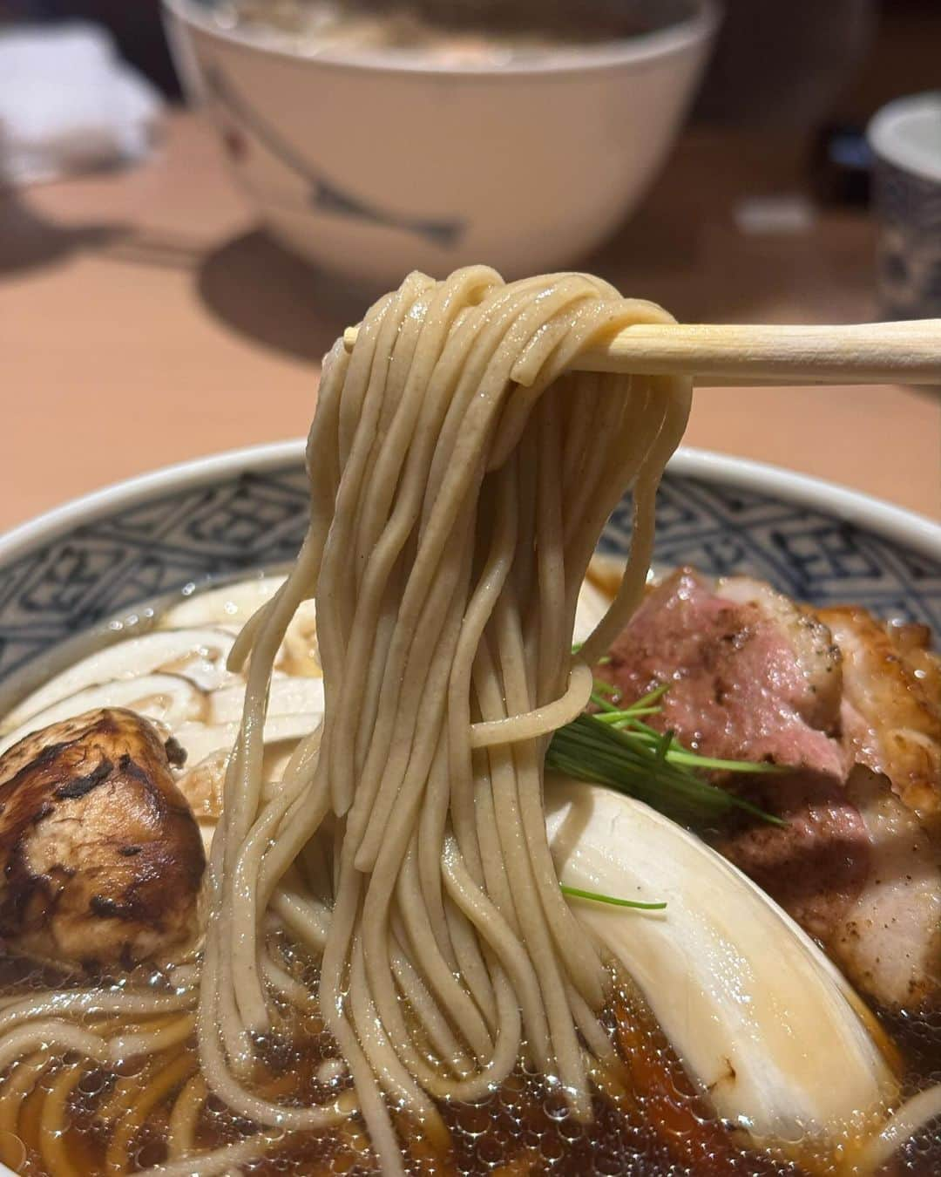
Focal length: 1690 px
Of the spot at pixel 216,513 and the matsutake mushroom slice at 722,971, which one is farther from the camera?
the spot at pixel 216,513
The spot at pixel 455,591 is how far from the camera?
around 23.1cm
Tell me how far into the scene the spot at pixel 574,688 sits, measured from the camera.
around 23.8cm
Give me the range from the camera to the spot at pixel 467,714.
around 23.3cm
